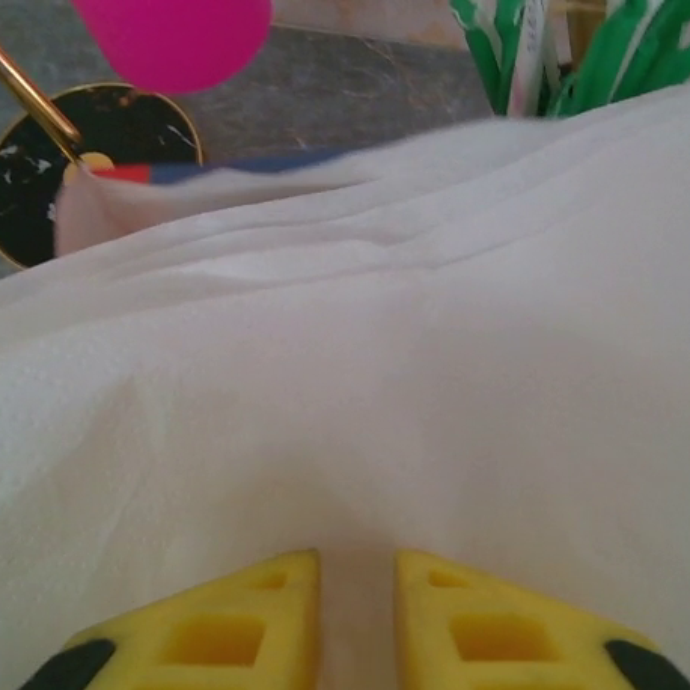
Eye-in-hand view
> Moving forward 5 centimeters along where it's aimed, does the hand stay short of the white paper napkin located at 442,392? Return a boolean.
false
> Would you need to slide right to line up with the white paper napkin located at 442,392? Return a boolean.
true
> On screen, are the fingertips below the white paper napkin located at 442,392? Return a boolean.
true
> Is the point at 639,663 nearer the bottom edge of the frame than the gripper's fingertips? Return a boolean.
true
